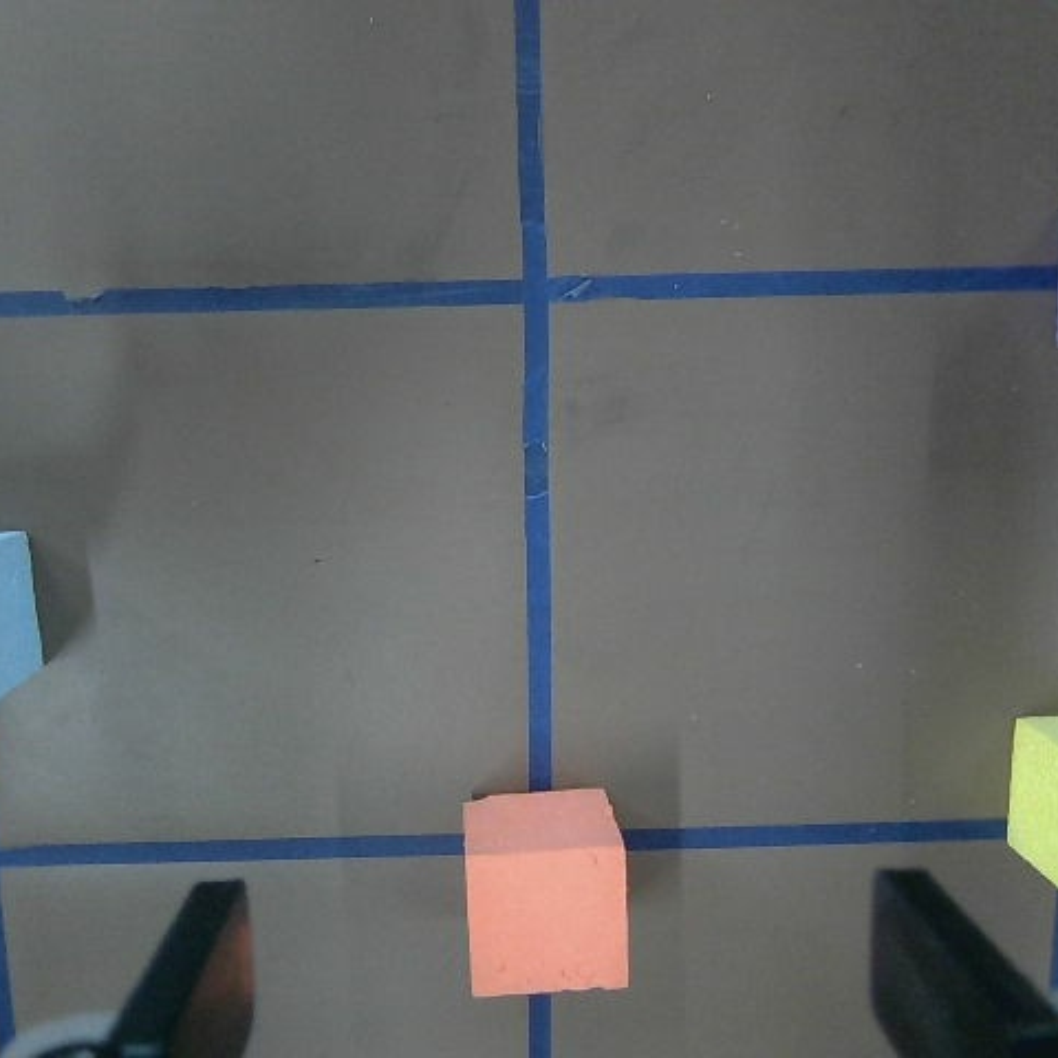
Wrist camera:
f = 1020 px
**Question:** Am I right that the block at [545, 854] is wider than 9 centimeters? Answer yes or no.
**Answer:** No

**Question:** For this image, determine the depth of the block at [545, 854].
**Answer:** About 38.5 centimeters

